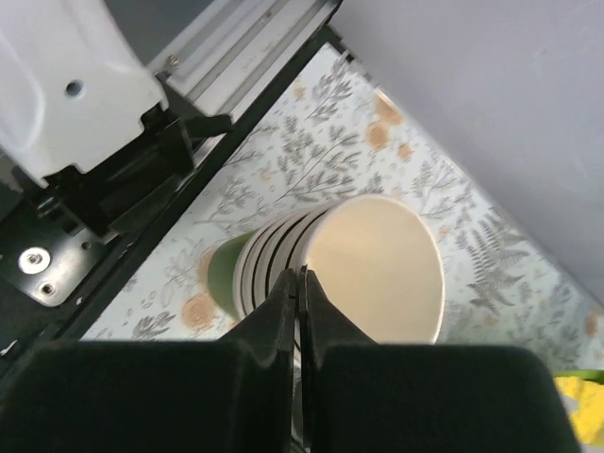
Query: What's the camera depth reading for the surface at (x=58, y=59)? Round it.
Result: It's about 12 centimetres away.
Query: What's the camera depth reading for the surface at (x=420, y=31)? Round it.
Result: It's about 38 centimetres away.
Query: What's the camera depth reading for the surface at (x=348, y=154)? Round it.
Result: It's about 39 centimetres away.
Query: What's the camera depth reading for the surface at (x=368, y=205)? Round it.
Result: It's about 17 centimetres away.
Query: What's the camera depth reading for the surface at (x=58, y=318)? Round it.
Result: It's about 28 centimetres away.
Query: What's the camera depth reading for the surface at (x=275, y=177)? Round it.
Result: It's about 35 centimetres away.
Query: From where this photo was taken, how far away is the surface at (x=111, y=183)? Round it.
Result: About 18 centimetres.
